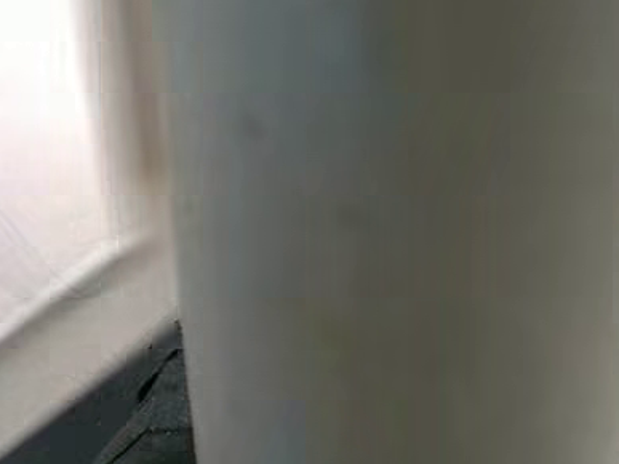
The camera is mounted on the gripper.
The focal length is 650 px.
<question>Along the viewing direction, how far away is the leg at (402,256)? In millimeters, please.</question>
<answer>49 mm.</answer>
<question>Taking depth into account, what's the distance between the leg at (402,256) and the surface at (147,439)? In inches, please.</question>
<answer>1.5 in.</answer>
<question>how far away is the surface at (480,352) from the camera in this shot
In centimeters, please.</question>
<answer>5.0 cm.</answer>
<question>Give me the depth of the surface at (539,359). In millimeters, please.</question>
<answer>51 mm.</answer>
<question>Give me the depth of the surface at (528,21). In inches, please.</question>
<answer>1.8 in.</answer>
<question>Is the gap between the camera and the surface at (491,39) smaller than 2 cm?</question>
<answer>No.</answer>
